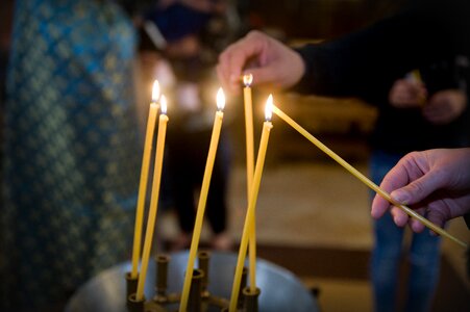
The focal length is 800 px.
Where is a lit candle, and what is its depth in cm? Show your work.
Position in the image: (249, 174)
Edge pixels: (247, 74), (253, 290)
Apparent span = sqrt((253 - 247)**2 + (290 - 74)**2) = 216 px
Real span ~ 24.0 cm
Depth = focal length * real span / apparent span = 800 * 24.0 / 216 = 88.9 cm
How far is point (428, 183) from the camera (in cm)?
81.8
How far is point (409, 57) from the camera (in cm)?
126.4
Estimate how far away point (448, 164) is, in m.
0.824
